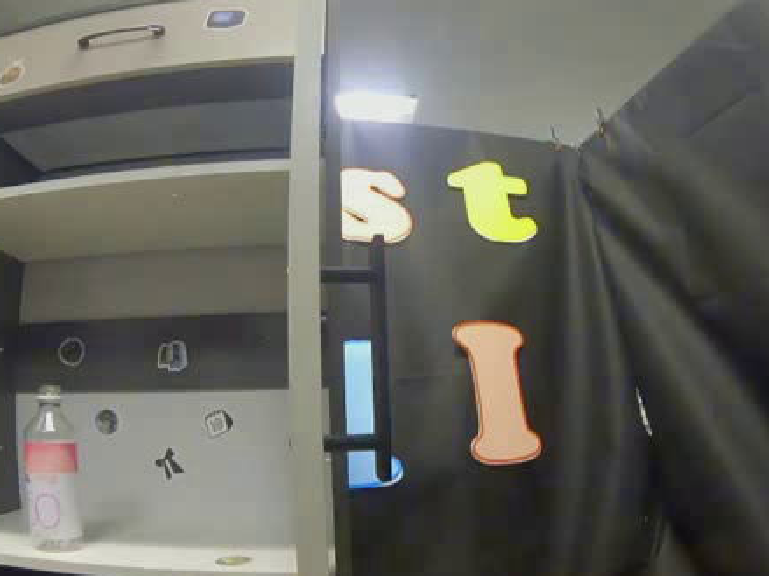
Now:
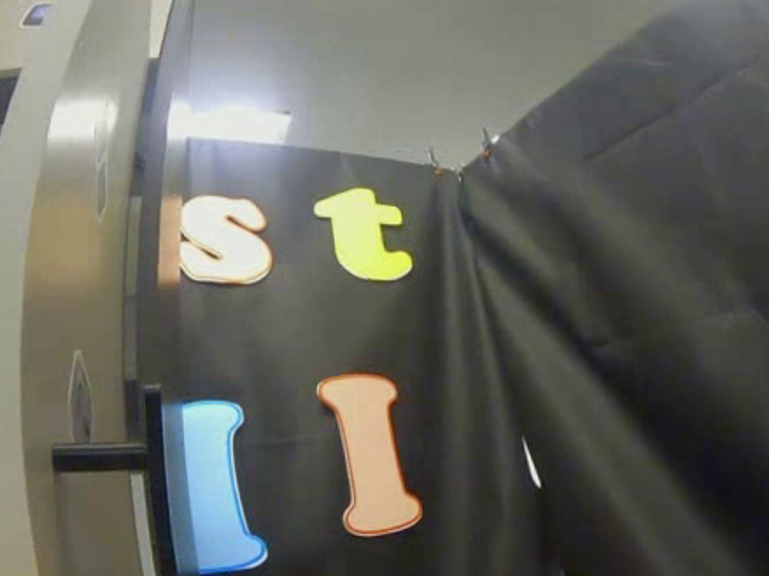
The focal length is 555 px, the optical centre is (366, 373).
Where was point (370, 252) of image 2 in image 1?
[499, 218]
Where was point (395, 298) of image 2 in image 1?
[521, 257]
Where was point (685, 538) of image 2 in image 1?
out of view
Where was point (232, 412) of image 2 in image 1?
[377, 350]
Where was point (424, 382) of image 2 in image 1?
[548, 331]
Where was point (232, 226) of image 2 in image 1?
[375, 194]
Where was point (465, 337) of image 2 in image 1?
[584, 292]
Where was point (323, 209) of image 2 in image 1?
[455, 180]
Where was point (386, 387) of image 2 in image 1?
[513, 334]
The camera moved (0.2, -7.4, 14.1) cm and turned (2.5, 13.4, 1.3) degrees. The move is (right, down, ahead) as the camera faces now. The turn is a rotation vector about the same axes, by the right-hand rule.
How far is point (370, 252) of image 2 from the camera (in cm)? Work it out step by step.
In image 1: (499, 218)
Lens distortion: too large to triangulate
Depth ≈ 115.1 cm
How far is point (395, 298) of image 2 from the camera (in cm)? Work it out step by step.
In image 1: (521, 257)
Lens distortion: too large to triangulate
Depth ≈ 112.3 cm
